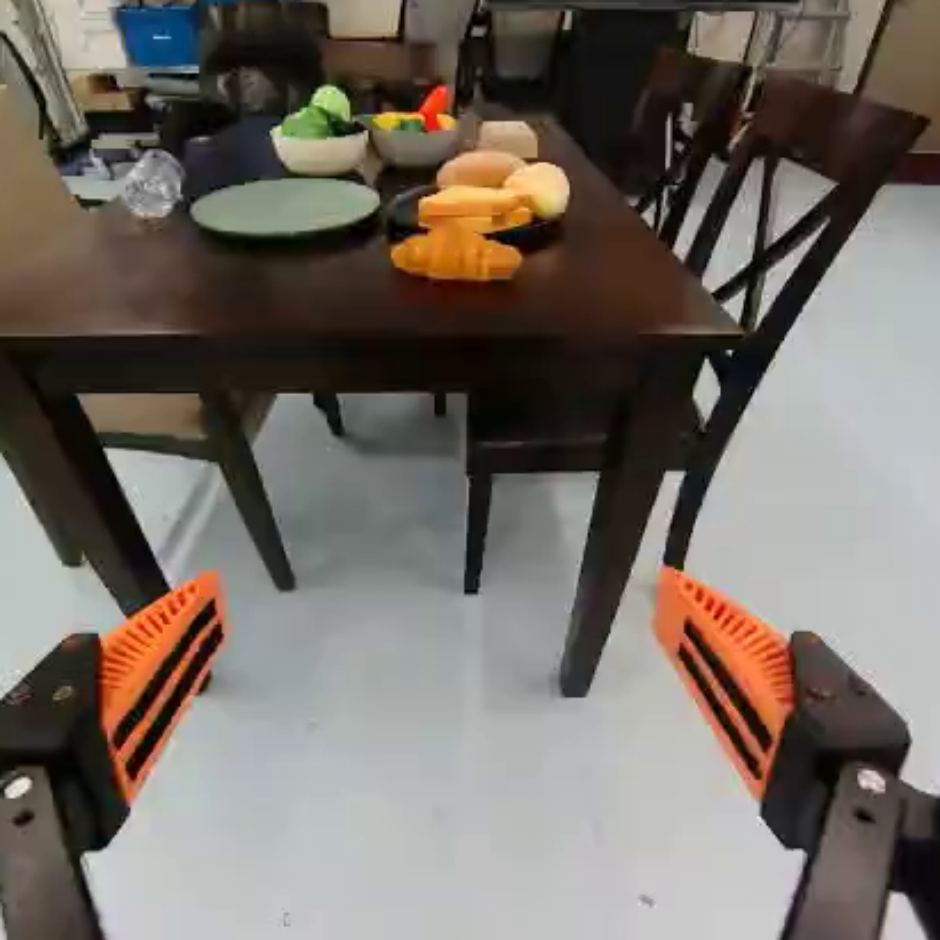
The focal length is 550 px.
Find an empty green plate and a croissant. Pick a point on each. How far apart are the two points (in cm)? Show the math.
Empty green plate: at (284, 209), depth ≈ 74.2 cm
Croissant: at (458, 257), depth ≈ 56.5 cm
Offset across the image ≈ 26.6 cm
Depth offset = 74.2 - 56.5 = 17.7 cm
Distance = √(offset across the image² + depth offset²) = √(26.6² + 17.7²) = 32.0 cm
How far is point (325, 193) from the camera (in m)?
0.791
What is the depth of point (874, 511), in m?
1.283
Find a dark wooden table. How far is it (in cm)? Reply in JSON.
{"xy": [303, 307], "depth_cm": 53.2}
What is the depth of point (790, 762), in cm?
11.2
